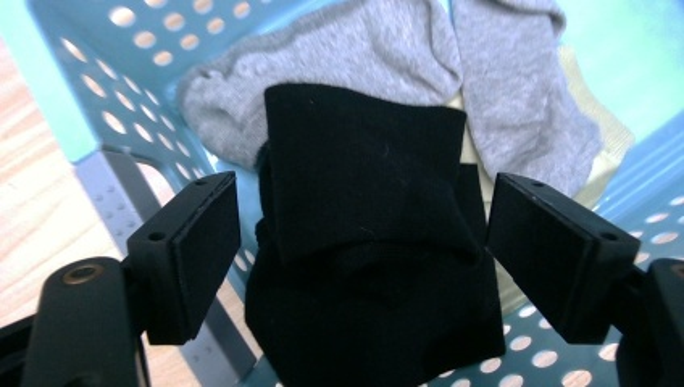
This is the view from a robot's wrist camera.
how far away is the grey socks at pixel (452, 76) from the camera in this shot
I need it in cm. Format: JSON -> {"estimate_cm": 17.9}
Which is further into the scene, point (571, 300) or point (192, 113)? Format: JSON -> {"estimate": "point (192, 113)"}
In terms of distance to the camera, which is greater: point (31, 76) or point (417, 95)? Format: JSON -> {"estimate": "point (417, 95)"}
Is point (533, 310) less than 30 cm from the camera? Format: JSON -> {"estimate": true}
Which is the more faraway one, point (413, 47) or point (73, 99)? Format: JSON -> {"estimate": "point (413, 47)"}
